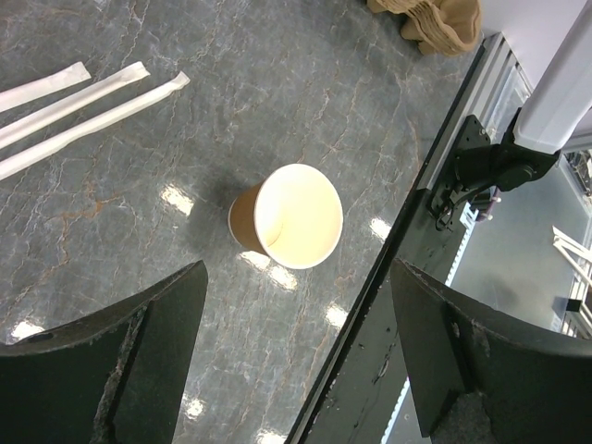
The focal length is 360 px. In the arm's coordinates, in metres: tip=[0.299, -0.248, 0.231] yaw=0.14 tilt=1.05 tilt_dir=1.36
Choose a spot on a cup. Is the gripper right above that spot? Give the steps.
Cup: at (287, 219)
Where the gripper would land: (176, 258)
Offset right in the image: about 0.111 m
Offset up in the image: about 0.041 m
Image right, in the arm's axes = (cos(yaw), sin(yaw)) = (cos(0.14), sin(0.14)) = (0.990, 0.140)
Image up, in the arm's axes = (-sin(yaw), cos(yaw)) = (-0.140, 0.990)
Move = offset right * image right + offset up * image up = 0.111 * (0.990, 0.140) + 0.041 * (-0.140, 0.990) = (0.104, 0.056) m
New position = tip + move = (0.299, -0.248) + (0.104, 0.056) = (0.403, -0.192) m
Length of the move = sqrt(0.104^2 + 0.056^2) = 0.118 m
Lined up (within 0.02 m)? 0.118 >= 0.02, so no
